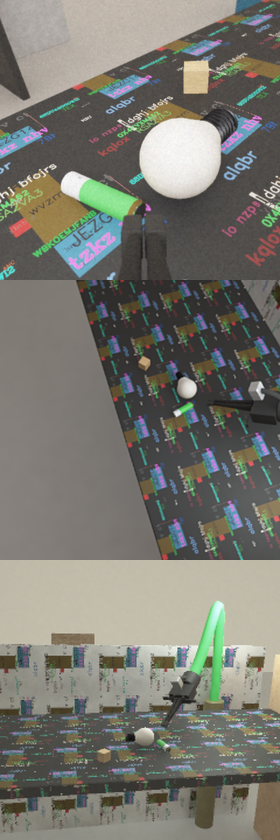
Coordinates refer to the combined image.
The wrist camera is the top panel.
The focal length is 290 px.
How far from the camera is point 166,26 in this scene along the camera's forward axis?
2.520 m

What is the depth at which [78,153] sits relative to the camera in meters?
0.266

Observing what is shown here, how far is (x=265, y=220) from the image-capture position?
0.621ft

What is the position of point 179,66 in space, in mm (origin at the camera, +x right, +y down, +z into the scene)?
(53, -99, 396)

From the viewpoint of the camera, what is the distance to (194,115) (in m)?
0.298

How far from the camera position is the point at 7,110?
162.0cm

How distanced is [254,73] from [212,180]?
0.220 meters

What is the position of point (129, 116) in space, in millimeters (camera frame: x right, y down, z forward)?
(-11, -25, 309)

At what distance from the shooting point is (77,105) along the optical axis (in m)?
0.337

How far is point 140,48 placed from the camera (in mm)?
2175

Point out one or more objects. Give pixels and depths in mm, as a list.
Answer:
- cube (195, 77): 322 mm
- battery (102, 196): 197 mm
- bulb (186, 153): 177 mm

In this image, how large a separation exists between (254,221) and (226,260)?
0.037 m

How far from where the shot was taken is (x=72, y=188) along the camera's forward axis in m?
0.209

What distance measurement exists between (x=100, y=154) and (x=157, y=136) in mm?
89
